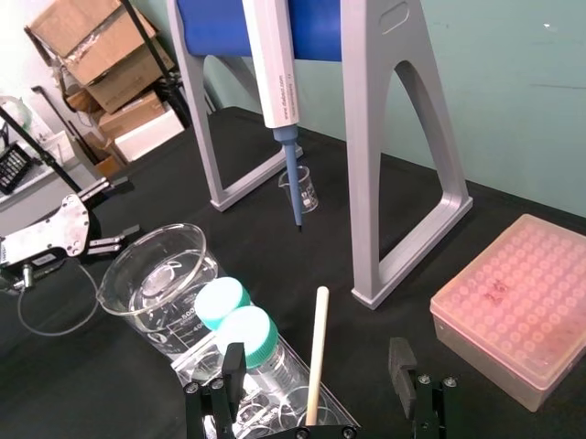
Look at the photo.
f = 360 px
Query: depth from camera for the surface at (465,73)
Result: 64.0cm
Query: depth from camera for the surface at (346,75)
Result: 23.2cm
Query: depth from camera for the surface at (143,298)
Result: 29.9cm
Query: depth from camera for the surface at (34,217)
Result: 116.3cm
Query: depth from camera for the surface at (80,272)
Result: 52.9cm
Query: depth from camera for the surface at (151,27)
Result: 158.7cm
